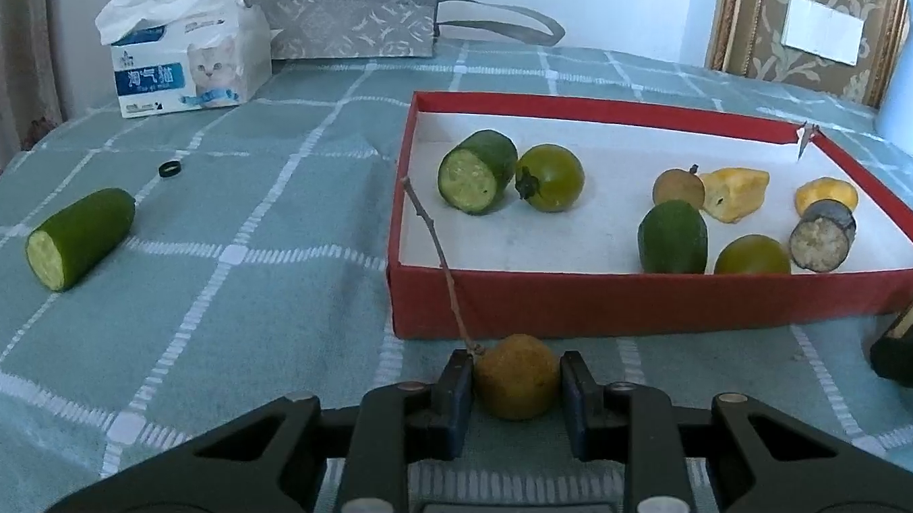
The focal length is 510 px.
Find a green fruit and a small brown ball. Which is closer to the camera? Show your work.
Green fruit: pixel (673, 232), depth: about 21.0 cm
Small brown ball: pixel (515, 384), depth: about 14.2 cm
Compare the depths: 14.2 < 21.0
Answer: small brown ball
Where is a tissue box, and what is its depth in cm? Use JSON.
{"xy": [201, 62], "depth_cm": 33.2}
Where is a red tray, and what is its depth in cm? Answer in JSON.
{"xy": [556, 303], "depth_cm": 17.5}
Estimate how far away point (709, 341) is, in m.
0.20
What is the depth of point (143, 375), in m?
0.14
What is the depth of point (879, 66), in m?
0.72
